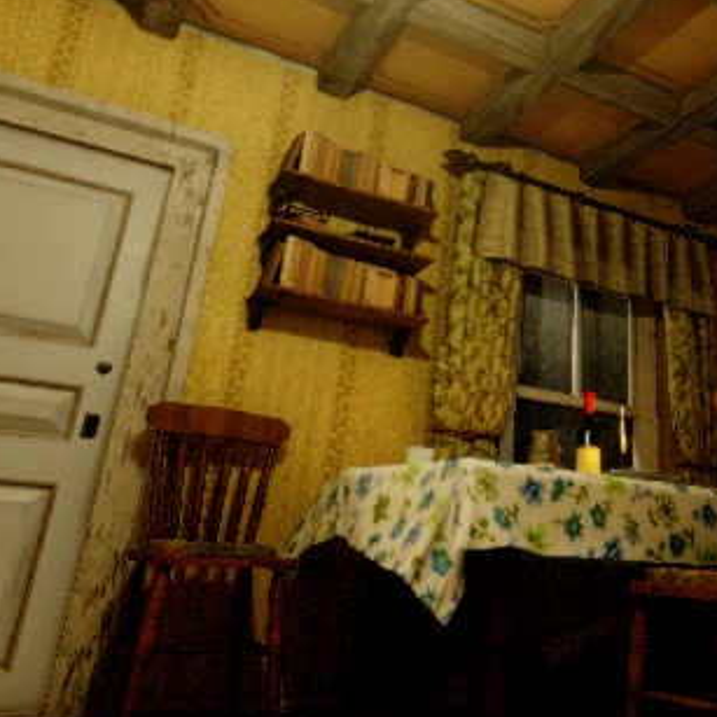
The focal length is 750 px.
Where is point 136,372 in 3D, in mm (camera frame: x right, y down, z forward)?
(-859, 28, 3312)

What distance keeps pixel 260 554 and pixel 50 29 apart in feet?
7.95

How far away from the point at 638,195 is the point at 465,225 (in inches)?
57.9

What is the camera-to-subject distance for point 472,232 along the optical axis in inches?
149

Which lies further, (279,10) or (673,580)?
(279,10)

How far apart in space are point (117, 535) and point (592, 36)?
9.25 ft

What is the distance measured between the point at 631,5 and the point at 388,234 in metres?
1.50

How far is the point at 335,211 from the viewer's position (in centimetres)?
374

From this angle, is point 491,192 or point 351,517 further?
point 491,192

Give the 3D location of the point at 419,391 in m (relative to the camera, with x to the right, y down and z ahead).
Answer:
(0.33, 0.14, 3.73)

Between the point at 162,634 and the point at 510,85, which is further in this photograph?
the point at 510,85

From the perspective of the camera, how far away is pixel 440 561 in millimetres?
2099

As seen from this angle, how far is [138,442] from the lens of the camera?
10.7 ft

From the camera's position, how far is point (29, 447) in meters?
3.20

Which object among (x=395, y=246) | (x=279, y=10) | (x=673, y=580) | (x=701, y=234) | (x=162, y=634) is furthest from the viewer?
(x=701, y=234)

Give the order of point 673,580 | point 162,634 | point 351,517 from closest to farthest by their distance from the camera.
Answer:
point 673,580 → point 351,517 → point 162,634

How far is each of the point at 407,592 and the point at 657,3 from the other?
2.85 meters

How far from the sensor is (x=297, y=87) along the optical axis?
12.4ft

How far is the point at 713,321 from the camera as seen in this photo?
432cm

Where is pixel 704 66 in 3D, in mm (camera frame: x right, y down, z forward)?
(1693, -1434, 3279)

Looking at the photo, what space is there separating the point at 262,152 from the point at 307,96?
41 centimetres

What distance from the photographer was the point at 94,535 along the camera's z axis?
10.4ft

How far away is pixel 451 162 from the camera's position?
152 inches
